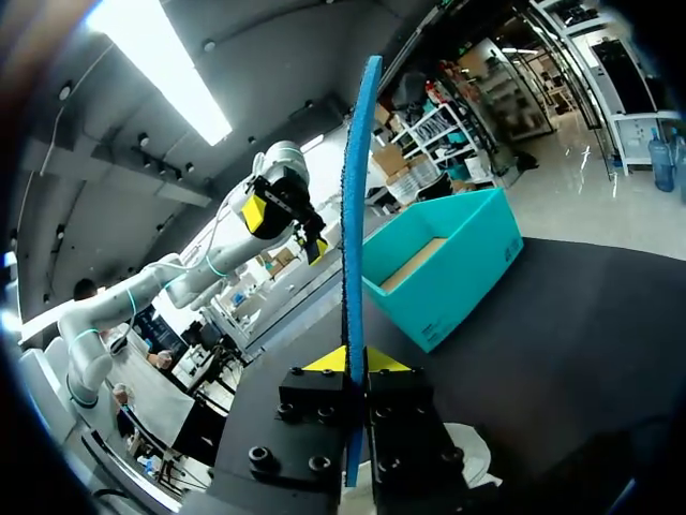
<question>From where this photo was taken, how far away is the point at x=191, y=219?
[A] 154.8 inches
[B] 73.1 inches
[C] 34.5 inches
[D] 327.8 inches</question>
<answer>A</answer>
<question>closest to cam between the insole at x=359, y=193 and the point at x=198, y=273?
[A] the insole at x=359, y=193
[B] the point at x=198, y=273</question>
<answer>A</answer>
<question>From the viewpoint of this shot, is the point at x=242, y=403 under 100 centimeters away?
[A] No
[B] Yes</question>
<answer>B</answer>
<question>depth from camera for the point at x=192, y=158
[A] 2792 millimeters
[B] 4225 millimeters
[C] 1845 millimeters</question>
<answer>A</answer>
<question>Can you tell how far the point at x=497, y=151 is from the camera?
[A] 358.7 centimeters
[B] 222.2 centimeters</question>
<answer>B</answer>
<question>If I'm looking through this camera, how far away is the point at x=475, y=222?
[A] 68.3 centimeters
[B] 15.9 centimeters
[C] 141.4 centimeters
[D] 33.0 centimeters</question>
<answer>D</answer>
